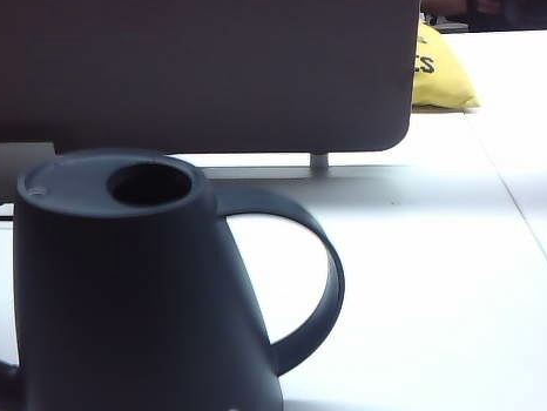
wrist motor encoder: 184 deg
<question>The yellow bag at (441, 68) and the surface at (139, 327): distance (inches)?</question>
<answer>27.5</answer>
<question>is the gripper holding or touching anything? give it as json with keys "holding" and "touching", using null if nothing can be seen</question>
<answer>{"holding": null, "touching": null}</answer>
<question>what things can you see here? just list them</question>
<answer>dark watering can or jug, dark panel, yellow bag, white table</answer>
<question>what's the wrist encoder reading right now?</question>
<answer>the wrist encoder reads 184 degrees.</answer>
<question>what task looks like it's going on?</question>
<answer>not clear, maybe handling something on a table</answer>
